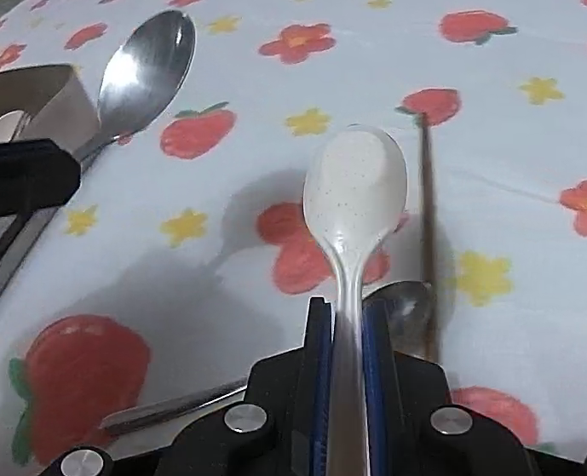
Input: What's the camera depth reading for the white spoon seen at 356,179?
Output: As far as I can tell, the white spoon seen at 356,179 is 14.8 cm from the camera.
